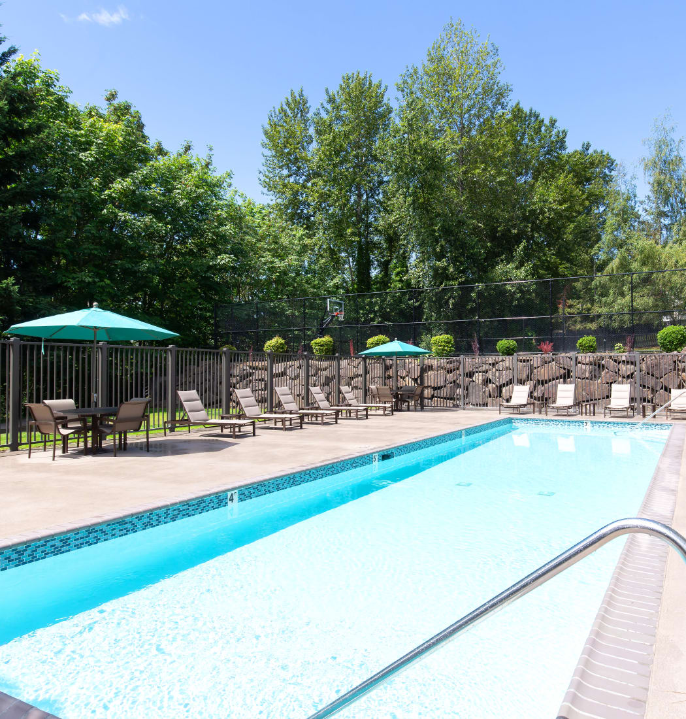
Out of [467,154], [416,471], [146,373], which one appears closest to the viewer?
[416,471]

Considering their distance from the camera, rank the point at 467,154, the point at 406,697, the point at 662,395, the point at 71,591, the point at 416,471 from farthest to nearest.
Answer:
1. the point at 467,154
2. the point at 662,395
3. the point at 416,471
4. the point at 71,591
5. the point at 406,697

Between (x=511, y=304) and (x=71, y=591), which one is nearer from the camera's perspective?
(x=71, y=591)

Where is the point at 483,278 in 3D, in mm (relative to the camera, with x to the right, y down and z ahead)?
(7215, -4168, 27562)

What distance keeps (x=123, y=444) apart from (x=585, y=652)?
24.4 feet

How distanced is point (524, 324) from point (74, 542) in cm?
1843

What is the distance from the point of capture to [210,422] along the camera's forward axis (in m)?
9.45

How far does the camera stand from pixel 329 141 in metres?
31.8

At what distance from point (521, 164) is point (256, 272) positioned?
16772mm

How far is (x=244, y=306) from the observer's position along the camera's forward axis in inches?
933

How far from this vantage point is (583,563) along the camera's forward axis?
13.3 feet

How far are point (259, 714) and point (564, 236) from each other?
31.2 meters

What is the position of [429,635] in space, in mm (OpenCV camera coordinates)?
(503, 1605, 3127)

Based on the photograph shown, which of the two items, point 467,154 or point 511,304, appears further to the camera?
point 467,154

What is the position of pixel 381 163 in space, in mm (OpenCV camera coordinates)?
(2256, -11550, 31750)

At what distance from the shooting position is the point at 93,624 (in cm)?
315

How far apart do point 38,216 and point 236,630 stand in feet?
56.2

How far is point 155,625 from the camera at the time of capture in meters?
3.14

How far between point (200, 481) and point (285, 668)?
3.00 metres

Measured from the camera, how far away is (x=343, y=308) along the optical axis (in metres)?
22.9

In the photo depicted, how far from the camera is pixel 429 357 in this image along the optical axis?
19000 mm

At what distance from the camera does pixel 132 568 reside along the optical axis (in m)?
3.91

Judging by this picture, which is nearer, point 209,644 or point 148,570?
point 209,644
